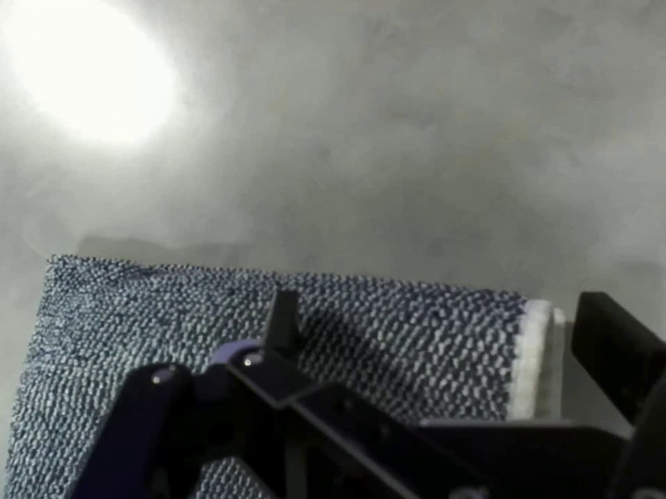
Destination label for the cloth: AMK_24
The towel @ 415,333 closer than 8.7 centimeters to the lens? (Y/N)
N

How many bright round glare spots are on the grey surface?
One

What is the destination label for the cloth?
AMK_24

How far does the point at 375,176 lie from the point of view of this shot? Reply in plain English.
Relative to the camera, the point at 375,176 sits at a depth of 21.6 centimeters.

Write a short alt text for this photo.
A speckled blue and white cloth lies on a grey surface beneath a dark robot gripper.

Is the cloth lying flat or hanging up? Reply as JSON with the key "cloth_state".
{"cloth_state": "lying flat"}

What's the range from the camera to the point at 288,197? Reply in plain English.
The point at 288,197 lies at roughly 22.6 centimeters from the camera.

